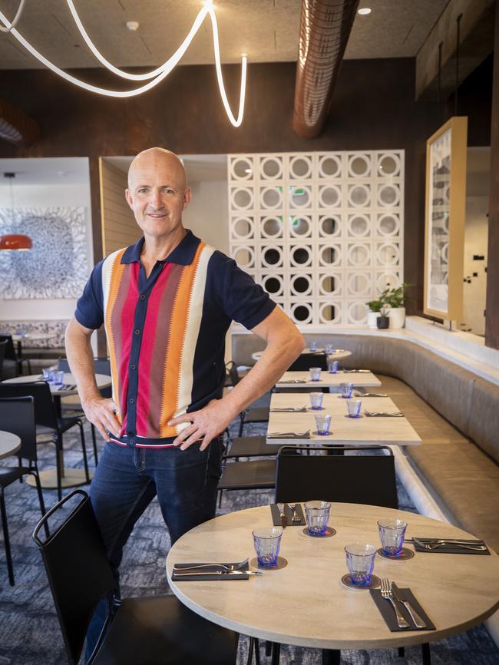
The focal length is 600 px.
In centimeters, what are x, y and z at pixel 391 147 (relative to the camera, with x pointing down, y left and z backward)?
(-218, -166, -701)

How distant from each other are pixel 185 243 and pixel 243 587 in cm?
99

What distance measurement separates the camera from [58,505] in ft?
5.48

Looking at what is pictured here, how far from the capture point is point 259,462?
3520 millimetres

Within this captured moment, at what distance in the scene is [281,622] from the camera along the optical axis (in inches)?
49.3

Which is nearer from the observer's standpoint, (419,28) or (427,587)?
(427,587)

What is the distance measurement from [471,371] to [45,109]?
5.80 metres

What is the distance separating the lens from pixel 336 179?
709 centimetres

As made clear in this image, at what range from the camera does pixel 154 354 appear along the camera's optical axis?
1748 mm

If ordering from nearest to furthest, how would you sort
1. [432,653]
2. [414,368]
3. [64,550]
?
1. [64,550]
2. [432,653]
3. [414,368]

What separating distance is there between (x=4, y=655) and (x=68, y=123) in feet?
20.5

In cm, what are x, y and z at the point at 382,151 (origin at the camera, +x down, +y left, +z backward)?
(-213, -157, -703)

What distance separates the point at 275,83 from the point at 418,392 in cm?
398

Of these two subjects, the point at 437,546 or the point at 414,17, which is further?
the point at 414,17

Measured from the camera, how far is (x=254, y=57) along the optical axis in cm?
677

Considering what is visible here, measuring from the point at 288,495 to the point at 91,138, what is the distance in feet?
20.2

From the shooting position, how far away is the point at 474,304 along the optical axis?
9594 mm

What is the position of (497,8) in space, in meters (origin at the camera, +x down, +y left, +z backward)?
(-2.05, -1.57, -3.78)

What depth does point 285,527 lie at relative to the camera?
1749 millimetres

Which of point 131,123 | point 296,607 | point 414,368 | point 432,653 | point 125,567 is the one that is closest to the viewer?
point 296,607

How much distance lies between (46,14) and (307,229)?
3540 mm

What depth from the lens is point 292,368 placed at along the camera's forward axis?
5.27 m

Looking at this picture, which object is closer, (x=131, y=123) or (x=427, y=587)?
(x=427, y=587)
